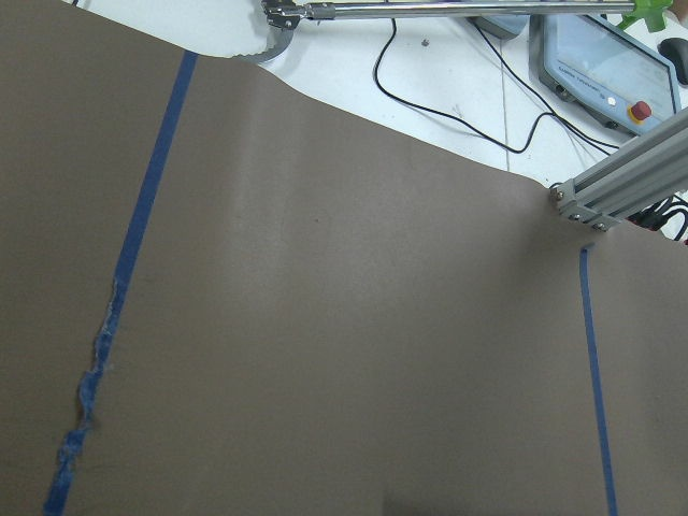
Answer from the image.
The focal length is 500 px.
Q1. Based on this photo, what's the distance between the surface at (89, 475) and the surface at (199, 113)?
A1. 0.252 meters.

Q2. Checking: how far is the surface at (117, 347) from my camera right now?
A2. 0.294 meters.

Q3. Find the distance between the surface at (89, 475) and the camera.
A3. 0.265 meters.

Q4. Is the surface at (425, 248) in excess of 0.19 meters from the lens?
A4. Yep.

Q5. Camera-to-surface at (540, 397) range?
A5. 0.410 meters.

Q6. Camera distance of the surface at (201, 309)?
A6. 0.322 meters.

